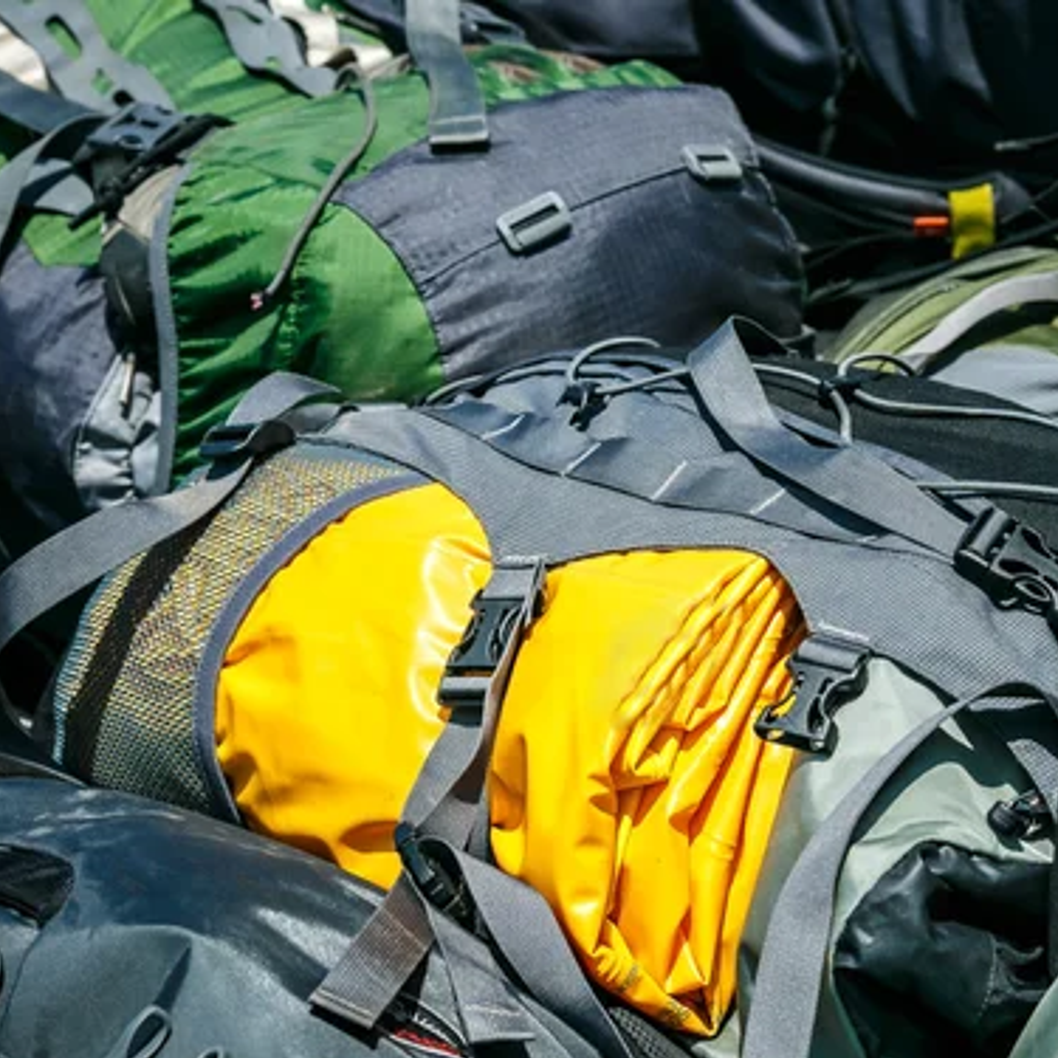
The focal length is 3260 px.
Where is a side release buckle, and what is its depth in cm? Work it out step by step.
Position in the image: (492, 633)
Opposite edges: (447, 703), (540, 562)
Size in the image = sqrt((540 - 447)**2 + (703 - 562)**2) = 169 px
Physical size ~ 7.4 cm
Depth = focal length * physical size / size in the image = 3260 * 7.4 / 169 = 142.7 cm
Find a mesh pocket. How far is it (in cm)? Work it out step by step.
Position in the image: (176, 630)
Opposite edges: (86, 780), (300, 450)
Size in the image = sqrt((300 - 86)**2 + (780 - 450)**2) = 393 px
Physical size ~ 18.6 cm
Depth = focal length * physical size / size in the image = 3260 * 18.6 / 393 = 154.3 cm
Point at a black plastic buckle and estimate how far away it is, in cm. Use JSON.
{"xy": [1019, 565], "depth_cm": 141.6}
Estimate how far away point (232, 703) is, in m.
1.494
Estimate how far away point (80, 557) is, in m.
1.541
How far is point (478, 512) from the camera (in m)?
1.507
